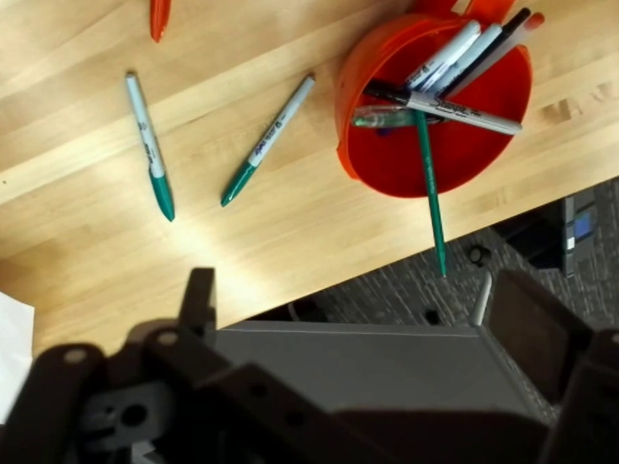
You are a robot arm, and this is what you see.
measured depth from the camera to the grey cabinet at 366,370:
154.1 cm
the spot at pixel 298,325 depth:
168.7 cm
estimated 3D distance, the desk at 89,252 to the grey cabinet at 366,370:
120.8 cm
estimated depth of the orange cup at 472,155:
41.1 cm
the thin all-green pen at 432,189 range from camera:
39.8 cm
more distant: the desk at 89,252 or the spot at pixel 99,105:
the desk at 89,252
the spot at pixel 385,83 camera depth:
37.1 cm
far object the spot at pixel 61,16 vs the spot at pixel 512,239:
the spot at pixel 512,239
